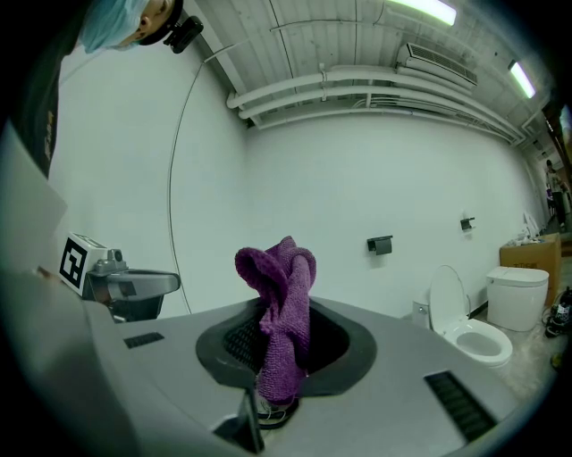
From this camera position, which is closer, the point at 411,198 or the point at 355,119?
the point at 411,198

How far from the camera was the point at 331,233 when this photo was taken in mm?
1078

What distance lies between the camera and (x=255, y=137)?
4.711 ft

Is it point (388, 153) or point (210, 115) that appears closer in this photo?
point (210, 115)

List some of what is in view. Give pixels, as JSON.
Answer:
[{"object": "purple cloth", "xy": [280, 308]}]

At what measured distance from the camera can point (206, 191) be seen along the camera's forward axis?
0.796 meters

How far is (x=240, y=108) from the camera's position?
3.549ft

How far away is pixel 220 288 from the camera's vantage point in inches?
30.43

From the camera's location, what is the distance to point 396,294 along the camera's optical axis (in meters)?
0.868

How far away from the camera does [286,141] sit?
1329 mm

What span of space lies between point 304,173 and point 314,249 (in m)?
0.707

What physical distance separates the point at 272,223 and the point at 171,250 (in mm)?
813

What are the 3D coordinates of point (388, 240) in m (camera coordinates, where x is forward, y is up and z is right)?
(0.871, -0.090, 0.742)

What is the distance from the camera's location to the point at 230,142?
1.110 metres

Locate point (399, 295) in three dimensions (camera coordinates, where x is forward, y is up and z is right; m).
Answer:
(0.858, -0.557, 0.918)

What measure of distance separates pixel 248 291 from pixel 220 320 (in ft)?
3.795

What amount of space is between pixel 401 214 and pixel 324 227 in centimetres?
69.4

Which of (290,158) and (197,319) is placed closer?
(197,319)
